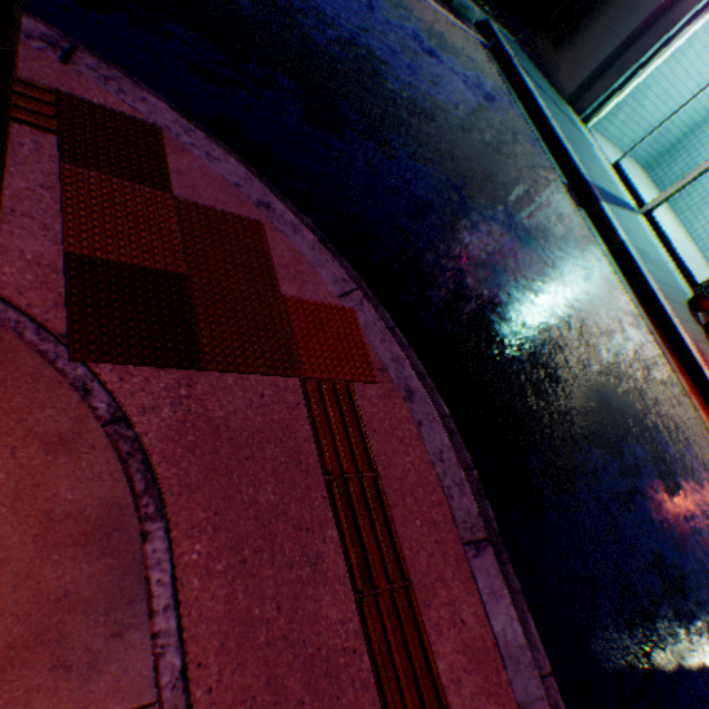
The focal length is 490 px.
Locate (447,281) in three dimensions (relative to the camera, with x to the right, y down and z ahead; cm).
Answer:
(77, -59, 423)

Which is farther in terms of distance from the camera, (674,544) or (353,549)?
(674,544)

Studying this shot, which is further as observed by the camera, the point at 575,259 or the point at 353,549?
the point at 575,259

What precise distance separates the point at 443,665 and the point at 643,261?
7604 mm

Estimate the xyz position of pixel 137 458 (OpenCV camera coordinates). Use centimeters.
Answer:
(-77, 37, 170)

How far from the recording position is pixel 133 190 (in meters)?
2.36

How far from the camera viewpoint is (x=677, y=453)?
529cm

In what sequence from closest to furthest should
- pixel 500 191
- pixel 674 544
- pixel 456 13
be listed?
pixel 674 544, pixel 500 191, pixel 456 13

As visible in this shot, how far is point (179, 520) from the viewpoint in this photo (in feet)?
5.46

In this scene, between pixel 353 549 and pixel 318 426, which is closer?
pixel 353 549

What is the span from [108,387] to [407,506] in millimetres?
1423

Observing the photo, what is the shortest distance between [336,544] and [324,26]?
18.1 feet

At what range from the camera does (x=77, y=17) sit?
10.4 feet

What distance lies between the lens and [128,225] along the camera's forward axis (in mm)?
2230

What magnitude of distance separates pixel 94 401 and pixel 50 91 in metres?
1.62

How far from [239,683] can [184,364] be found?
3.90 ft

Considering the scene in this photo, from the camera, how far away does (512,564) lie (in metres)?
2.87

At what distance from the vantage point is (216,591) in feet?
5.27

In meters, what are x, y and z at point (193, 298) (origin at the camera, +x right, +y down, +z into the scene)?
(-0.73, -0.24, 2.23)

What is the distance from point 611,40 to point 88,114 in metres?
10.8

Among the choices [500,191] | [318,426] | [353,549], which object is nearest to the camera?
[353,549]

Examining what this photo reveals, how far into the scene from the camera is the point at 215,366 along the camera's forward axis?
2.10 m

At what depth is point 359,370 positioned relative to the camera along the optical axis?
2.64 metres
